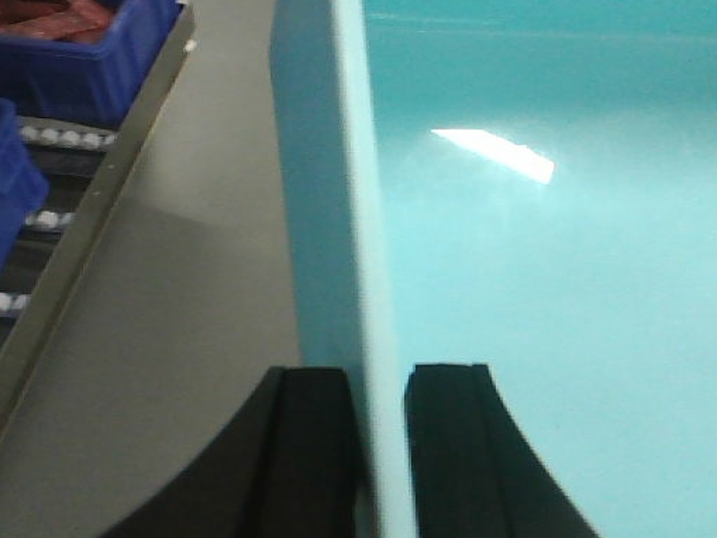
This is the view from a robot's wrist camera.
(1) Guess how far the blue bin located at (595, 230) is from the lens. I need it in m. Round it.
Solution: roughly 0.23m
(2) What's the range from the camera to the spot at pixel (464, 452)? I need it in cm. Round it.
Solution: roughly 9cm
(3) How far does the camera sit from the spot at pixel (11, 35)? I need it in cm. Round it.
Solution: roughly 120cm
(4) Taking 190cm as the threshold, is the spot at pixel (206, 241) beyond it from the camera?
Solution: no
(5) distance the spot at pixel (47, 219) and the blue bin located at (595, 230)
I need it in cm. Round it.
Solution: roughly 110cm
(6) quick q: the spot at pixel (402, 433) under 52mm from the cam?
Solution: no
